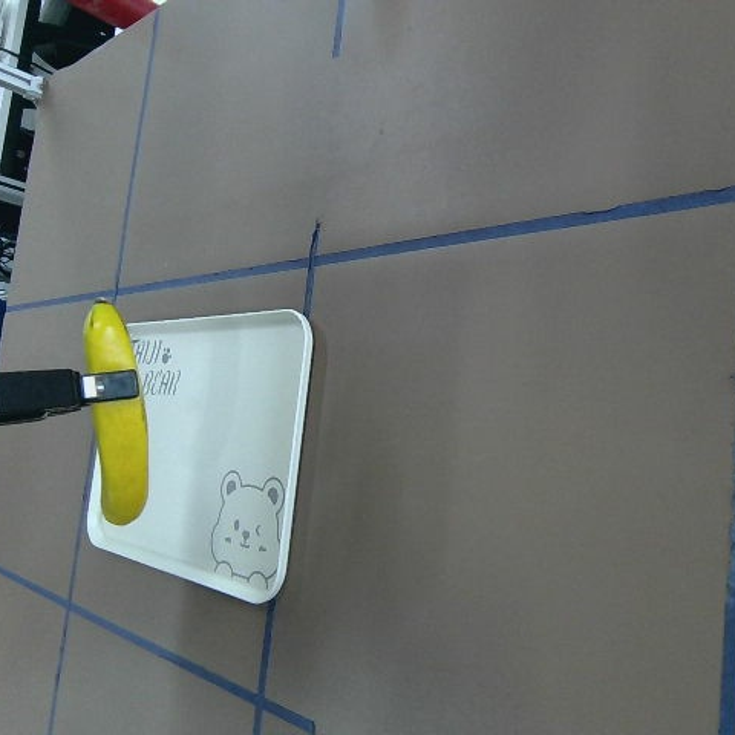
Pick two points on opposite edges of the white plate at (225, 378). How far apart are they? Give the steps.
True span ~ 26.9 cm
Edges: (182, 576), (214, 317)
Span in the image = sqrt((214 - 182)**2 + (576 - 317)**2) = 261 px
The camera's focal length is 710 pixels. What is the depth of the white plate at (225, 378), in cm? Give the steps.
Depth = focal length * true span / span in the image = 710 * 26.9 / 261 = 73.2 cm
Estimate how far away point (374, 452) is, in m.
0.579
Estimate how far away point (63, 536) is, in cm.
91.9
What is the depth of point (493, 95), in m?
0.552
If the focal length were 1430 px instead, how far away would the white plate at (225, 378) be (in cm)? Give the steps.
Depth = focal length * true span / span in the image = 1430 * 26.9 / 261 = 147.4 cm
